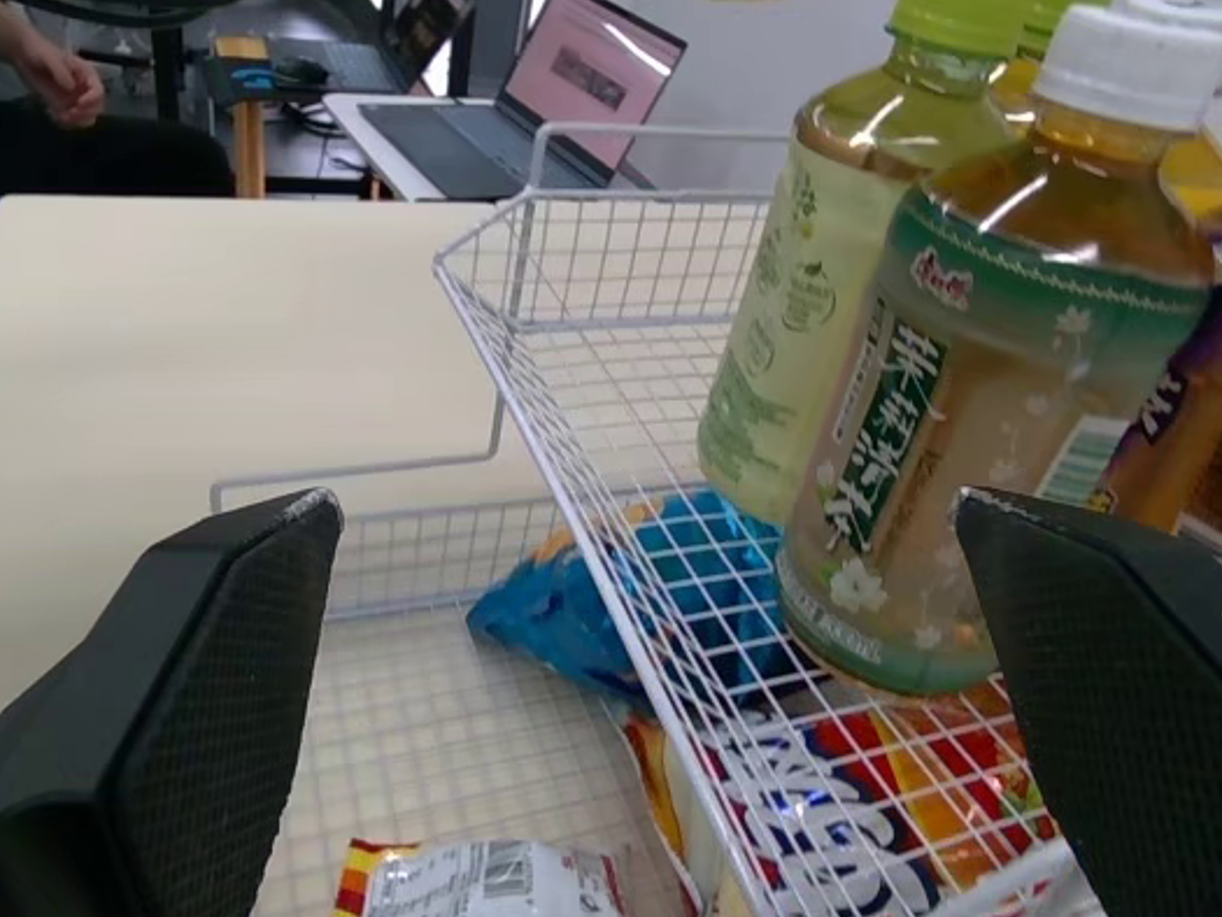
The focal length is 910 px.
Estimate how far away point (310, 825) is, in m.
0.317
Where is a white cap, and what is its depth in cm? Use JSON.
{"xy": [1116, 66], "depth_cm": 16.7}
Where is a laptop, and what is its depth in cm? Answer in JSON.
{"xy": [592, 61], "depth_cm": 131.8}
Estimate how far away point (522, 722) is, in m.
0.368
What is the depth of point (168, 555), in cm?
7.5
